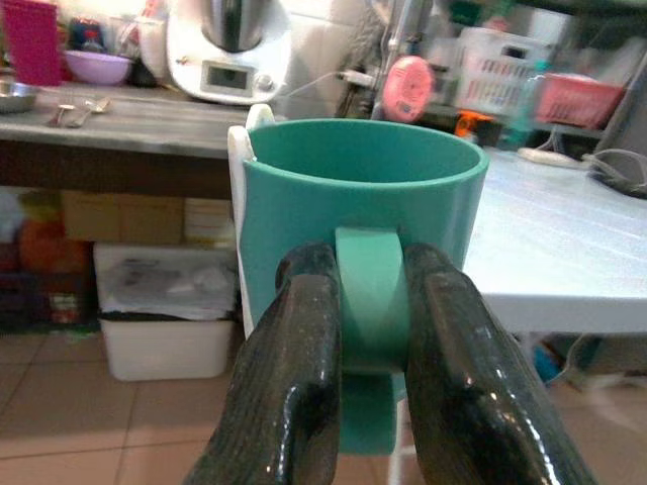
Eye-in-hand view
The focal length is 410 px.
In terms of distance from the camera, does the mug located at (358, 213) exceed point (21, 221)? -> No.
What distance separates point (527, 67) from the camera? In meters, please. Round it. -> Around 1.04 meters.
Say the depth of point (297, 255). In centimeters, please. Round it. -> About 9 centimeters.
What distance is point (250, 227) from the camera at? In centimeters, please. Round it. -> 11 centimeters from the camera.
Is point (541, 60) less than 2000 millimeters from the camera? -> Yes.
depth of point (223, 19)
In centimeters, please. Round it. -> It's about 97 centimeters away.
